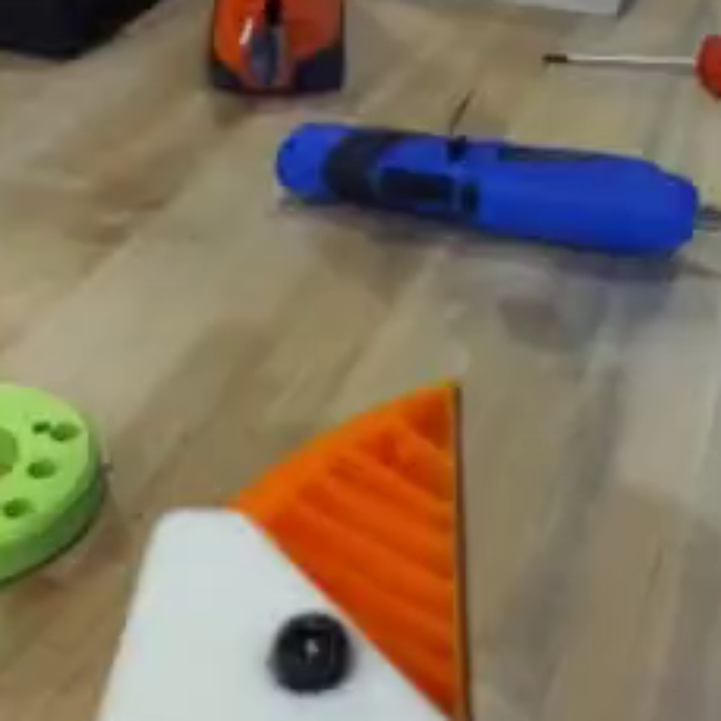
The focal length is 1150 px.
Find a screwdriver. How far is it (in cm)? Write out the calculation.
Location: (580, 199)
Opposite edges: (500, 232), (512, 145)
Size in pixels = √((512 − 500)² + (232 − 145)²) = 88 px
Actual size ≈ 4.2 cm
Depth = focal length × actual size / size in pixels = 1150 × 4.2 / 88 = 54.9 cm
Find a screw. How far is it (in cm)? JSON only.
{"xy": [316, 647], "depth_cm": 13.1}
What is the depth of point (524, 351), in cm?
48.9
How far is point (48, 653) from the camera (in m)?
0.350
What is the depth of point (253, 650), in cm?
13.2
